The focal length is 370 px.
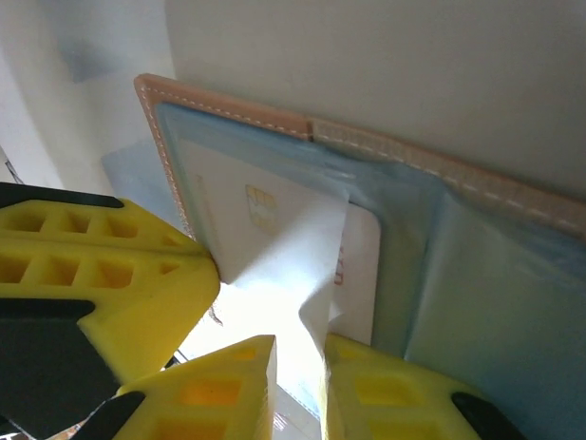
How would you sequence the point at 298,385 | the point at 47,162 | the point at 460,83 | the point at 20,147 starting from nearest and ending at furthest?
the point at 460,83 → the point at 298,385 → the point at 47,162 → the point at 20,147

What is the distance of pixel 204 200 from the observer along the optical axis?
4.07 inches

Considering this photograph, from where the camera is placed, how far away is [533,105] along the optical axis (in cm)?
4.4

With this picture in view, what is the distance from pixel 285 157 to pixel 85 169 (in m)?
0.193

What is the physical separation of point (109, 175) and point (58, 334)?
4.80 inches

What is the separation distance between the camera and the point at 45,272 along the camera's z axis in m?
0.092

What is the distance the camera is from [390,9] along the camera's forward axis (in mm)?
51

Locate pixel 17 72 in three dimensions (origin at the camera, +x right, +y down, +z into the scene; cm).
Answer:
(-16.8, -9.0, 22.4)

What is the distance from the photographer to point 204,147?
0.293 feet

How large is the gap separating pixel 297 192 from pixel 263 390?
0.123 feet

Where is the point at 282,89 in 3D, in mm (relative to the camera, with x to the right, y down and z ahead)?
(-2, -25, 73)

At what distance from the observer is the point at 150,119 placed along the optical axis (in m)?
0.104

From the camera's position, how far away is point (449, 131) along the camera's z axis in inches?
2.09

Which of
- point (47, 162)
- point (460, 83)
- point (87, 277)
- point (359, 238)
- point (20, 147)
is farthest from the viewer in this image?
point (20, 147)

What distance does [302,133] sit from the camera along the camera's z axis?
0.071 meters

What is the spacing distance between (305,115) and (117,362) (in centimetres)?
7.6

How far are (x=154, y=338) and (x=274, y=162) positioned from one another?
61 mm

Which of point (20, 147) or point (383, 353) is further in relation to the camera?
point (20, 147)

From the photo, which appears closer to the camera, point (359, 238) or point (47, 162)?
point (359, 238)

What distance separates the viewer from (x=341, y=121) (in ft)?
0.217

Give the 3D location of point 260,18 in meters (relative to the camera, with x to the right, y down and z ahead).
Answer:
(-0.006, -0.037, 0.068)

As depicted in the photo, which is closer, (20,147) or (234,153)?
(234,153)
